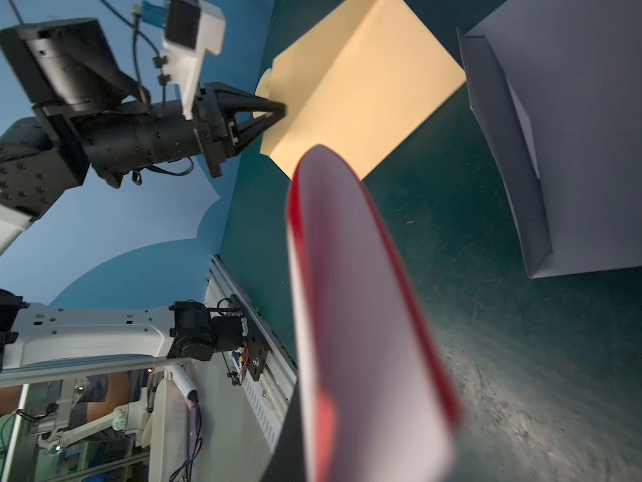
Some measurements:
1. Depth of the spot at column 370, row 94 from the viewer? In inches, please. Format: JSON
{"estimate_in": 11.2}
2. Depth of the envelope located at column 359, row 83 from the viewer? In inches, please. Format: JSON
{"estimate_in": 11.1}
3. Depth of the spot at column 480, row 338 from the viewer? In inches, please. Format: JSON
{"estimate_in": 9.1}
